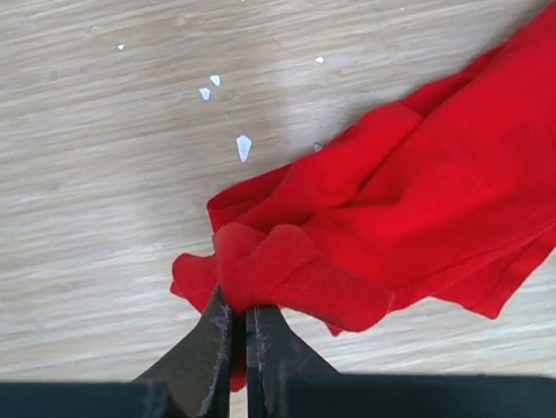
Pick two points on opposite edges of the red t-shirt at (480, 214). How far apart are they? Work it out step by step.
Actual span ≈ 13.9 cm
Endpoints: (410, 93), (521, 284)
Span in pixels = √((521 - 410)² + (284 - 93)²) = 221 px
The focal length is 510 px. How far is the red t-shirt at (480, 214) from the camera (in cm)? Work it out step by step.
Distance = focal length × actual span / span in pixels = 510 × 13.9 / 221 = 32.1 cm
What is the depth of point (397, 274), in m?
0.317
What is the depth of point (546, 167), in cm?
30.0
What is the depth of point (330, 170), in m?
0.305
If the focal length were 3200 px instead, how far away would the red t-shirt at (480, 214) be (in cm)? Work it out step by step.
Distance = focal length × actual span / span in pixels = 3200 × 13.9 / 221 = 201.3 cm
